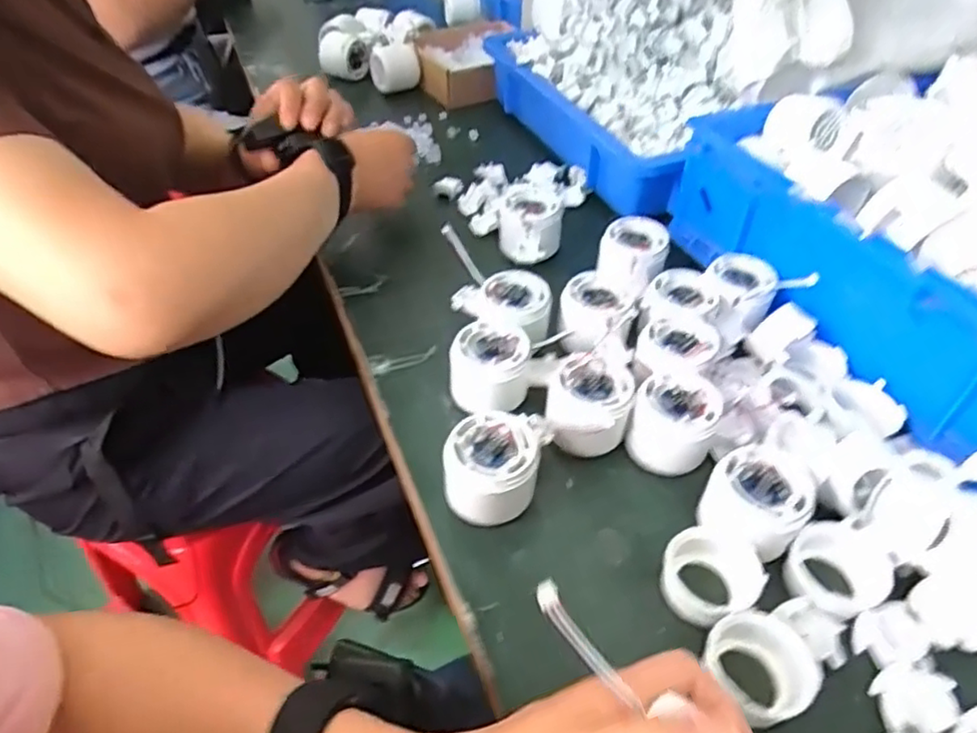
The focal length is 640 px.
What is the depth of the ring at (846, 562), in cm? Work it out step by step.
Endpoints: (791, 545), (890, 595)
Real size ≈ 6.8 cm
Apparent size = sqrt((890 - 791)^2 + (595 - 545)^2) = 111 px
Distance = focal length * real size / apparent size = 640 * 6.8 / 111 = 39.2 cm
